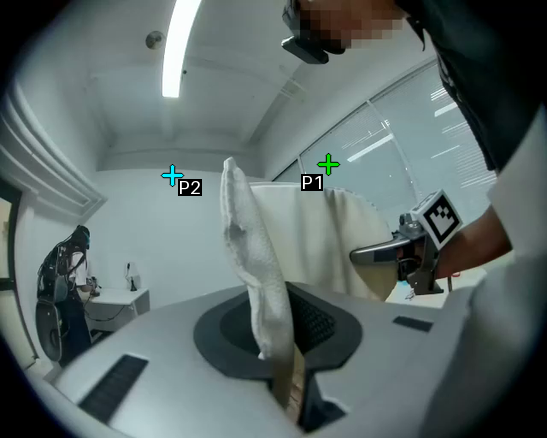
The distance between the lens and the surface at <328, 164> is 136 cm.
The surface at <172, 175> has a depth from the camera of 165 cm.
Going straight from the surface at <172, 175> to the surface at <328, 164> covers 222 cm.
